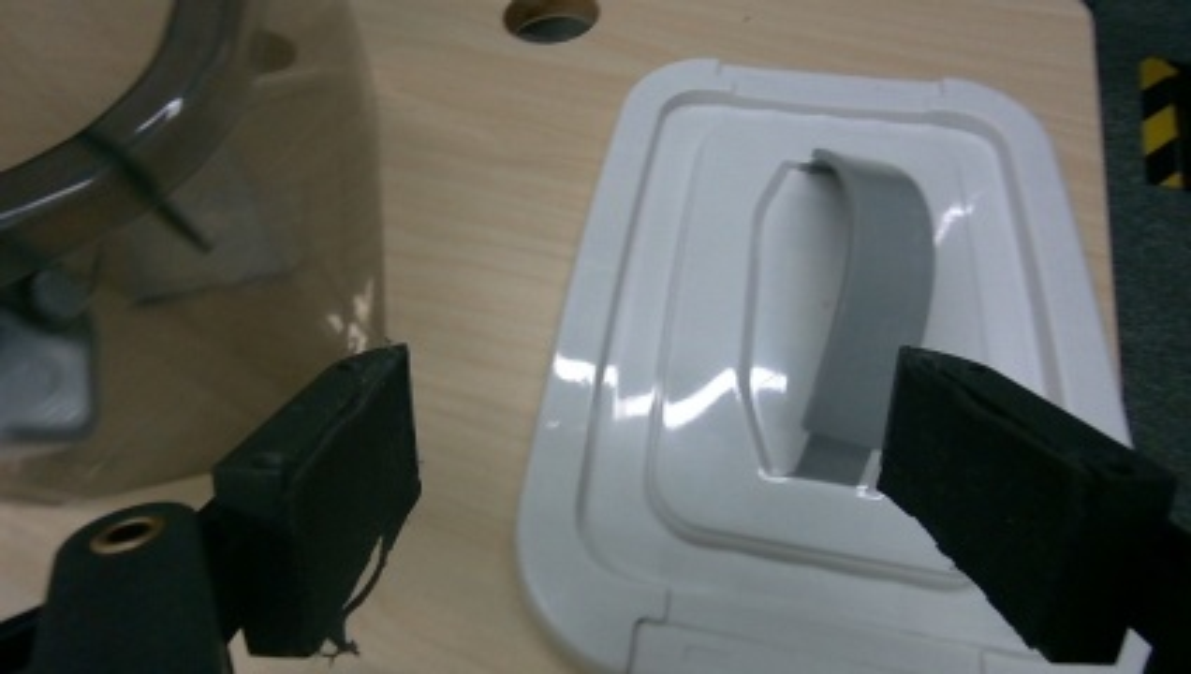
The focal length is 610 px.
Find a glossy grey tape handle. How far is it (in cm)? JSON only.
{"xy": [883, 307], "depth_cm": 16.6}
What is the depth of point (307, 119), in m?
0.275
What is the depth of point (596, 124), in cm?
26.7
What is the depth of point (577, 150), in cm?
26.0
